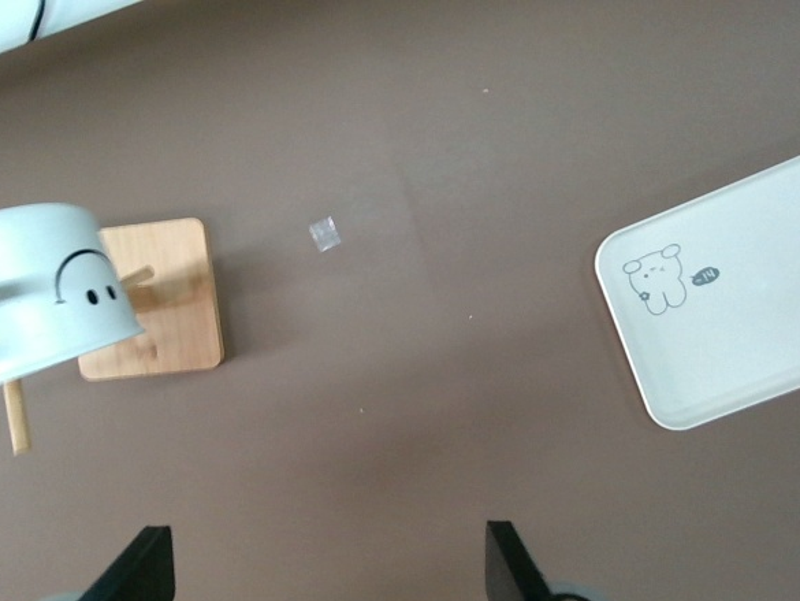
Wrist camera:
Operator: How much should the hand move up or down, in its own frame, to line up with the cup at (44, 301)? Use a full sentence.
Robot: The up/down offset of the cup at (44, 301) from the tool axis, in the gripper's frame, is 0.069m up.
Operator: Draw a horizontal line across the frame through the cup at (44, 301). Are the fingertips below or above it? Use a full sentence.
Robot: In the frame, the fingertips are below the cup at (44, 301).
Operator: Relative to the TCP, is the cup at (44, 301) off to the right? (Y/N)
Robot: N
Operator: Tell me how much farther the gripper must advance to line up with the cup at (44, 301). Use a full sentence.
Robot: Looking down the gripper's axis, the fingertips are behind the cup at (44, 301) by 0.126m.
